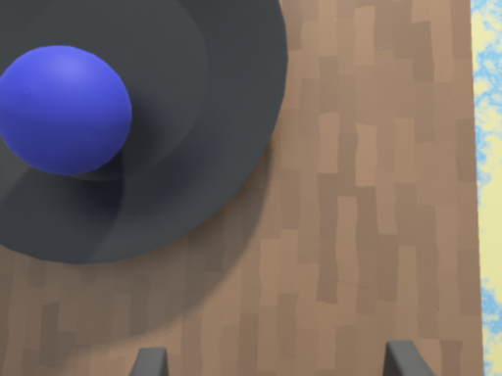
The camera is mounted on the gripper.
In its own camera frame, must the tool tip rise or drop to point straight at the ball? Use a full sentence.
To point straight at the ball, the robot's hand shifts in its camera picture up.
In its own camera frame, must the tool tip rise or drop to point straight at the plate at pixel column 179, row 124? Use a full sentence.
To point straight at the plate, the robot's hand shifts in its camera picture up.
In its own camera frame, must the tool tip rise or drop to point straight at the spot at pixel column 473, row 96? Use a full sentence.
To point straight at the spot at pixel column 473, row 96, the robot's hand shifts in its camera picture up.
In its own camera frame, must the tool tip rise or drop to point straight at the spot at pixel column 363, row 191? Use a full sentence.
To point straight at the spot at pixel column 363, row 191, the robot's hand shifts in its camera picture up.
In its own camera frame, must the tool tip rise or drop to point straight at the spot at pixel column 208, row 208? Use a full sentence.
To point straight at the spot at pixel column 208, row 208, the robot's hand shifts in its camera picture up.
